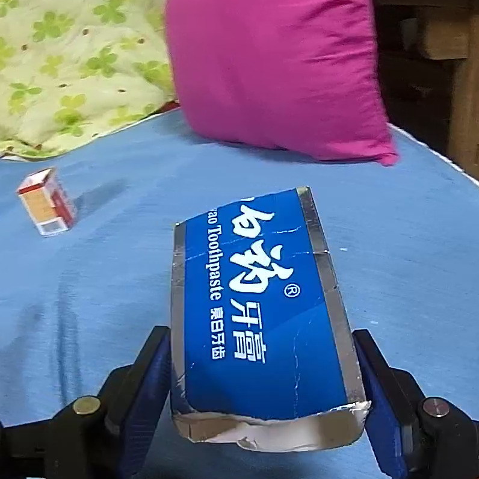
- Check which of the blue toothpaste box at (262, 345) and the green floral quilt at (27, 21) is farther from the camera.
A: the green floral quilt
B: the blue toothpaste box
- A
- What's the minimum gripper opening that fits around the blue toothpaste box at (262, 345)?
A: 9 centimeters
B: 5 centimeters
- B
- I want to know how far the green floral quilt at (27, 21) is from the magenta pillow at (272, 43).
A: 93 centimeters
B: 138 centimeters
C: 204 centimeters
- A
